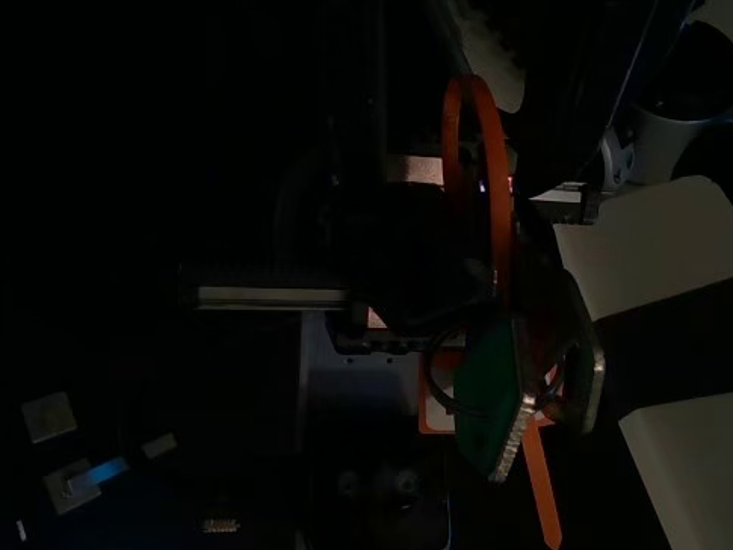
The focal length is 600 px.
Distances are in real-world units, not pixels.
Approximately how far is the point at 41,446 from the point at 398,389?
69.7cm

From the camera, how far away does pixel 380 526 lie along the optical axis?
0.185m

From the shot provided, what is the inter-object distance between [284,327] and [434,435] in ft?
0.204

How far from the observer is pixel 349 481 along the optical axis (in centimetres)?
18.9

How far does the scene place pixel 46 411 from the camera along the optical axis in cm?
76.4

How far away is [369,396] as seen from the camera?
198 millimetres

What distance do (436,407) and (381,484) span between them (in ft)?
0.096

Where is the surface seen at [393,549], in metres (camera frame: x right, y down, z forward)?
(0.009, 0.085, 0.186)

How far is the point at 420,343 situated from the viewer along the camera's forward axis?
0.155 m

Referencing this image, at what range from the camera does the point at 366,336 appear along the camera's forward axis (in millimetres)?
163

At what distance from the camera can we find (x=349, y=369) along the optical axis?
199mm

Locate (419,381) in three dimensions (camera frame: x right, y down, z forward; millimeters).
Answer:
(17, 34, 194)

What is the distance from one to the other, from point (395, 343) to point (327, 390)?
0.158 feet

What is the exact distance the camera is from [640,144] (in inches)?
12.69

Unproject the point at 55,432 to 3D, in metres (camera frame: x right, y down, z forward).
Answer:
(-0.378, 0.192, 0.751)

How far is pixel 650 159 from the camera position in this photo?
32.7cm
